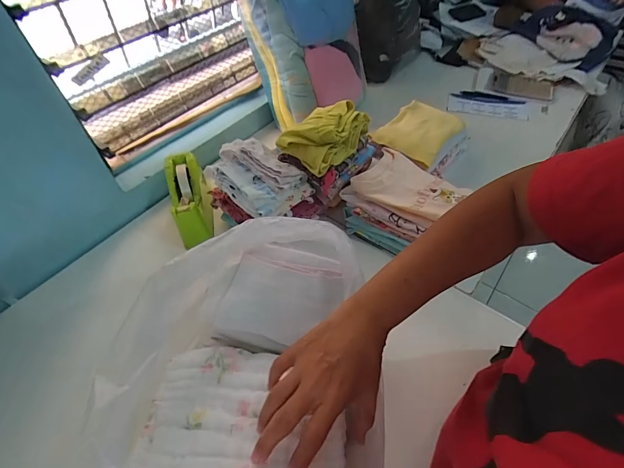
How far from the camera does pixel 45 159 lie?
1.868 ft

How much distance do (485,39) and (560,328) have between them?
1.165m

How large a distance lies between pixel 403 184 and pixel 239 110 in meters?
0.548

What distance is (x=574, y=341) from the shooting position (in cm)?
22.6

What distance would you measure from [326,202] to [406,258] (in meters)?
0.397

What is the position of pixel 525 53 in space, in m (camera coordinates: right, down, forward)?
(0.662, -0.558, 1.044)

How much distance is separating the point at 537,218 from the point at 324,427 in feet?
0.839

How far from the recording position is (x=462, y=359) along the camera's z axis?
1.817ft

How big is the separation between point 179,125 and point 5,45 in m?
0.406

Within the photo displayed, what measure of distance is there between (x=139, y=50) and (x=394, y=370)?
3.432 ft

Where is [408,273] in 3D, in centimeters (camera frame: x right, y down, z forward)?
(9.5, 3.9, 33.1)

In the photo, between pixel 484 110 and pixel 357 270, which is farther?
pixel 484 110

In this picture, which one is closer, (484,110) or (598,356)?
(598,356)

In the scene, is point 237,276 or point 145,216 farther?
point 145,216

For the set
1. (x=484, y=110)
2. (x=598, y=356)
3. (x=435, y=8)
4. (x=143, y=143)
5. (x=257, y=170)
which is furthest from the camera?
(x=435, y=8)

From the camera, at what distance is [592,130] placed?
1.330 m

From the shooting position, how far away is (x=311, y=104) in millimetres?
857

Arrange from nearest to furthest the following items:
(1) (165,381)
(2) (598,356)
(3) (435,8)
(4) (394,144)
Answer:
(2) (598,356), (1) (165,381), (4) (394,144), (3) (435,8)

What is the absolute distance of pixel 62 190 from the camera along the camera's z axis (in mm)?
613

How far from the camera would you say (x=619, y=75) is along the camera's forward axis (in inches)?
49.73

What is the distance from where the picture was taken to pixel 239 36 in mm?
1033

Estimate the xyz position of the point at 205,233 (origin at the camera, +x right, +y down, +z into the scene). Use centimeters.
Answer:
(-22.2, -0.2, 70.1)

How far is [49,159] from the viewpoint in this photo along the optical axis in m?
0.573
